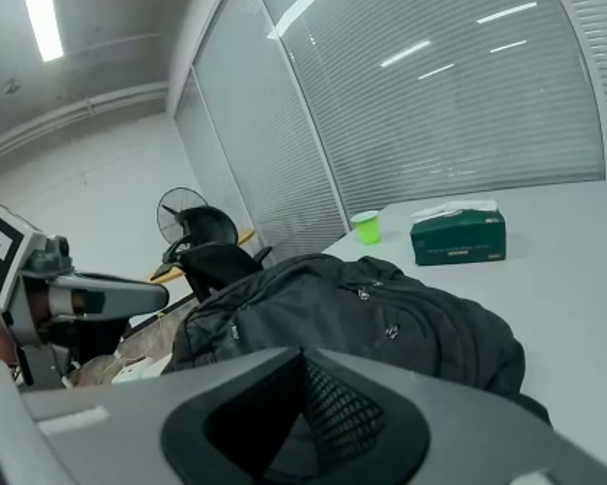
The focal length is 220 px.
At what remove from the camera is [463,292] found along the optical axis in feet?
0.891

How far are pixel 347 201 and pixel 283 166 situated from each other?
1.612 feet

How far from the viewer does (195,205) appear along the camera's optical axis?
245.5 centimetres

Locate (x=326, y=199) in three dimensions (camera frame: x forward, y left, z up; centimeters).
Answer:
(118.6, -12.4, 23.6)

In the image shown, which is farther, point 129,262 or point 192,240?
point 129,262

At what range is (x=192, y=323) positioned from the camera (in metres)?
0.313

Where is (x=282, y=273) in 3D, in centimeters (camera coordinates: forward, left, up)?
(39.9, 3.9, -5.8)

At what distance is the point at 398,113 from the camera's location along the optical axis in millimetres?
715

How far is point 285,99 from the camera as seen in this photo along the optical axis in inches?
41.65

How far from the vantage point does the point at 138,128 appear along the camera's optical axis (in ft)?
7.587

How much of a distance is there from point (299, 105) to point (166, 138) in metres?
2.465

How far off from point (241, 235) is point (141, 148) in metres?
2.159

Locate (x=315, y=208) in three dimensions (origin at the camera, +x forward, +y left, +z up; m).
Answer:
(1.278, -0.073, 0.201)

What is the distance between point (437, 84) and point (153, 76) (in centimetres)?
335.6

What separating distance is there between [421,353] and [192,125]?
2.717 metres

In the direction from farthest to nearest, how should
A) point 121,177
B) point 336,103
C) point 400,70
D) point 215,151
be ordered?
point 121,177 > point 215,151 > point 336,103 > point 400,70

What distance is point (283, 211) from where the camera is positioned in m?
1.535

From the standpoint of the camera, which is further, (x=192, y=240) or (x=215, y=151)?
(x=215, y=151)

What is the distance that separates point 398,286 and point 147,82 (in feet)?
11.840

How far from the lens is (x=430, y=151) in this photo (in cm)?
69.7

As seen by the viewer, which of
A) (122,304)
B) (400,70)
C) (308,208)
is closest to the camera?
(122,304)

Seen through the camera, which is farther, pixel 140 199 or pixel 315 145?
pixel 140 199

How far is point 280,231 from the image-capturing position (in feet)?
5.524
